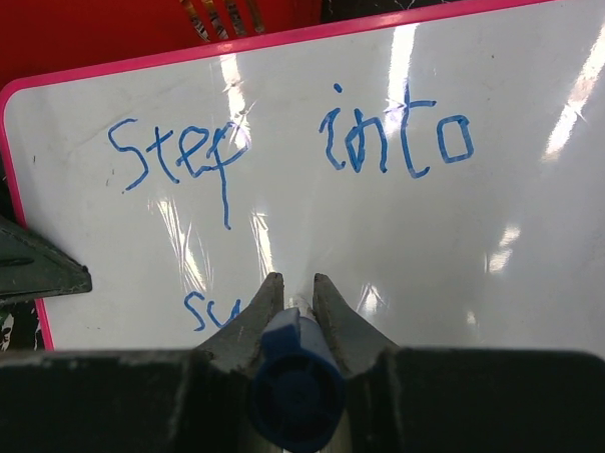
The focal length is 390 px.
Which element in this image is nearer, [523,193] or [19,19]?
[523,193]

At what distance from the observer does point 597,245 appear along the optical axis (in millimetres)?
171

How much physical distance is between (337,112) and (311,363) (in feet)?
0.477

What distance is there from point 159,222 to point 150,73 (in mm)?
80

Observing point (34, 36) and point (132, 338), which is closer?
point (132, 338)

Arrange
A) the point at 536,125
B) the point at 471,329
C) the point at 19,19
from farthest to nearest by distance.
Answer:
the point at 19,19, the point at 471,329, the point at 536,125

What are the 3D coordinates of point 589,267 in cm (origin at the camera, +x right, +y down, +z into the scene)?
(12.9, 1.8, 17.3)

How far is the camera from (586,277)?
17.4 cm

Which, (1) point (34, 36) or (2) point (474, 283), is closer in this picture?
(2) point (474, 283)

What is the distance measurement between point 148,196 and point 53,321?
0.389ft

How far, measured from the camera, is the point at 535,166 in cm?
17.1

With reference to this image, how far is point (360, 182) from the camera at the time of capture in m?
0.192

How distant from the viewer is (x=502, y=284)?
0.183 m

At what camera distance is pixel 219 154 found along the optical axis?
208 millimetres

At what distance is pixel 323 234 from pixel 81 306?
0.168 meters

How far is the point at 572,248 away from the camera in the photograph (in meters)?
0.173

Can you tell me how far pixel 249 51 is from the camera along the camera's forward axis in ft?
0.635

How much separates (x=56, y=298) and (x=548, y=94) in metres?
0.299

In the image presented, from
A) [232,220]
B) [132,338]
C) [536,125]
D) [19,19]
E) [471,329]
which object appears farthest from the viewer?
[19,19]

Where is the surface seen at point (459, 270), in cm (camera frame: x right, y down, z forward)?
(7.5, 2.1, 18.7)

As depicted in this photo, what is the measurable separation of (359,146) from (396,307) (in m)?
0.083

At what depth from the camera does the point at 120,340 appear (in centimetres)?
24.8

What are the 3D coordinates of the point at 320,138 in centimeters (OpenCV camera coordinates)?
(0.9, -4.3, 19.3)
